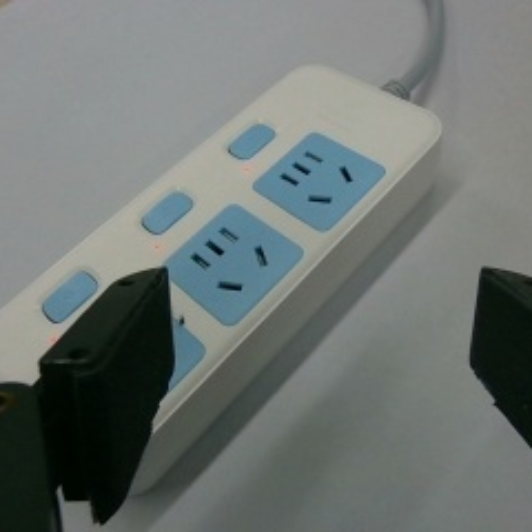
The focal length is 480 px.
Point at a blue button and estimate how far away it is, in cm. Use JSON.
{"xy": [72, 293], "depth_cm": 15.3}
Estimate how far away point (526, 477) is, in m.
0.137
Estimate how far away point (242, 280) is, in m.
0.148
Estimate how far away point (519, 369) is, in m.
0.083
